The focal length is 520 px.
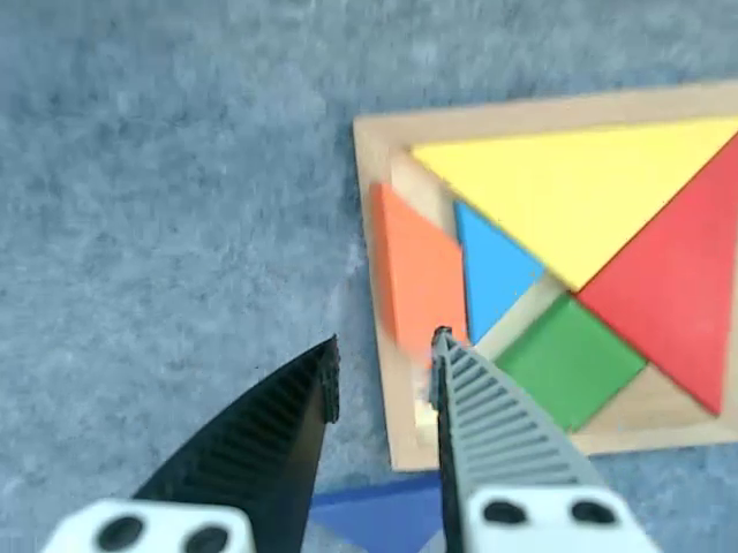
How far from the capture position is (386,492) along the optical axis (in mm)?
189

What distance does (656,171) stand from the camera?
15.5 cm

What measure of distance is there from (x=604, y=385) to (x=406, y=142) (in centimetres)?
10.2

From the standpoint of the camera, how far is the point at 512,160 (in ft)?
0.511

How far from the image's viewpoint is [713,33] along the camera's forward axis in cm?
15.8

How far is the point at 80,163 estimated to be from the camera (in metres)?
0.160

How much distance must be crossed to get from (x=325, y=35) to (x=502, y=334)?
108 millimetres

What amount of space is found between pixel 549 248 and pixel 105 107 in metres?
0.141

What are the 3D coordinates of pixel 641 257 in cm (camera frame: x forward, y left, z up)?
(16.1, -8.3, 0.6)

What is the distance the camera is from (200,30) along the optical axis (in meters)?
0.153

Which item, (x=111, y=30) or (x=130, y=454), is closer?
(x=111, y=30)

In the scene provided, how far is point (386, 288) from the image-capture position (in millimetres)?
164

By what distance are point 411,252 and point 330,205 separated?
0.030 metres

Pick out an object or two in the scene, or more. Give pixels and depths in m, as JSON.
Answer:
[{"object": "orange parallelogram", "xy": [421, 278], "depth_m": 0.162}]

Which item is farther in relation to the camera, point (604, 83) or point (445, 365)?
point (604, 83)

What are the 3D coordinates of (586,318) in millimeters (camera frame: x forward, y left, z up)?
(166, -68, -14)

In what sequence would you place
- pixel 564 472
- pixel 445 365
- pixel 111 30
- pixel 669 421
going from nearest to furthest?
1. pixel 564 472
2. pixel 445 365
3. pixel 111 30
4. pixel 669 421

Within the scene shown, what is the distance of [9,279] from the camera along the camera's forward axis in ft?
0.555
